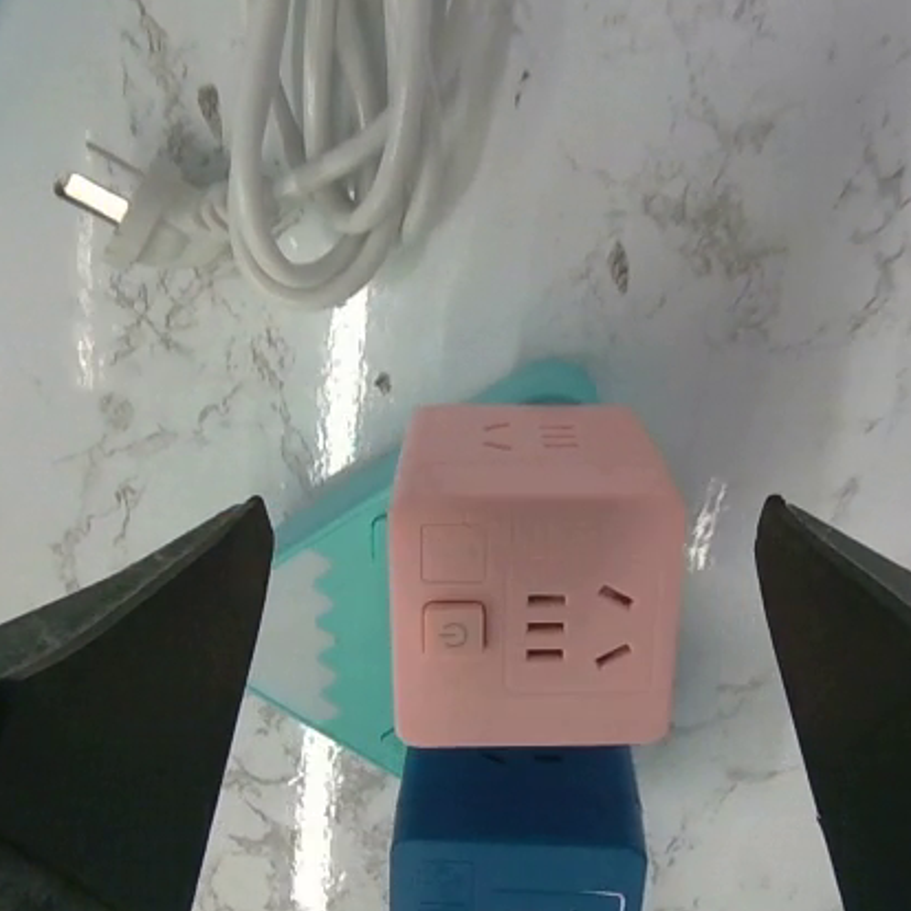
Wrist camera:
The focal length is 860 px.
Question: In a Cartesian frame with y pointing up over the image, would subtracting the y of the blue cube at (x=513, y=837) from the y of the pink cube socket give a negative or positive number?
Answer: Positive

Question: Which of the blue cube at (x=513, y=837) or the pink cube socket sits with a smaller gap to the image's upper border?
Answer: The pink cube socket

